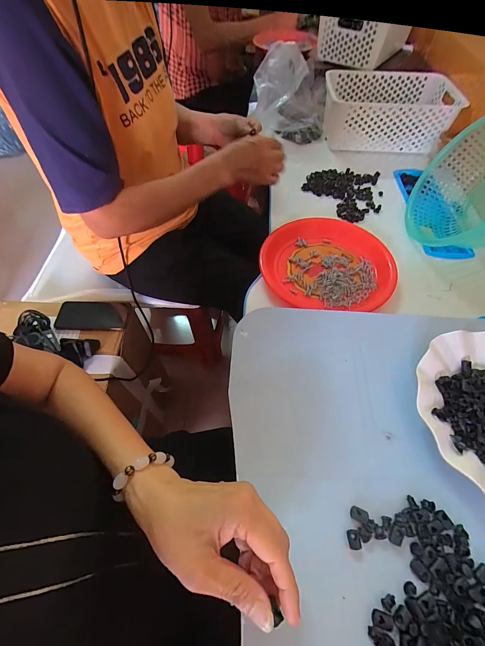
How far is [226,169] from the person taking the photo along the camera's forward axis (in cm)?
49.3

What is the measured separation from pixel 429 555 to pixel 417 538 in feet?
0.04

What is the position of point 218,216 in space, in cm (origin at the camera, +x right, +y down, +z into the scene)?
(-6.7, -29.2, 80.0)

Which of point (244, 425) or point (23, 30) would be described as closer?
point (244, 425)

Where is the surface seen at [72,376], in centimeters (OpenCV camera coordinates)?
(-20.0, 6.3, 34.3)

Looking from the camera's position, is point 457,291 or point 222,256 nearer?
point 457,291

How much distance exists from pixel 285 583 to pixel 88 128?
579mm

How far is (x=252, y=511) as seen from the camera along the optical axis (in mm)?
218

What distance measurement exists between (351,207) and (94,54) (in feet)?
1.65

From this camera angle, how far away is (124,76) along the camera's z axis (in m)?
0.48

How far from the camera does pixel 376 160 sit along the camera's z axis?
727 mm

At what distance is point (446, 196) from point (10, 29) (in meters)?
0.74

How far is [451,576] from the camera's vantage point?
0.25 meters

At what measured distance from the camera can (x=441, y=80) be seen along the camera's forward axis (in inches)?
27.17

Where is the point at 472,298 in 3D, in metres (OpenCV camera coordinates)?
(0.382, -0.040, 0.486)

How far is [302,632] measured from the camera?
23.9 centimetres

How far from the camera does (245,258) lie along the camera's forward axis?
0.67 metres

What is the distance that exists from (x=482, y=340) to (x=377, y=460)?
19.7 cm

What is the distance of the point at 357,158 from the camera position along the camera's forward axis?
0.73 m

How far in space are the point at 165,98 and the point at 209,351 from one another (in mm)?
697

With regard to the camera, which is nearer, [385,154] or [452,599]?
[452,599]

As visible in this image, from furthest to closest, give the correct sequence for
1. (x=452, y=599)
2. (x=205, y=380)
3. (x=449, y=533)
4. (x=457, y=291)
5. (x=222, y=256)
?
1. (x=205, y=380)
2. (x=222, y=256)
3. (x=457, y=291)
4. (x=449, y=533)
5. (x=452, y=599)

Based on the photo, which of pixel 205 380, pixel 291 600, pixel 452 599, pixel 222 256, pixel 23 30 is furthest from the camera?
pixel 205 380
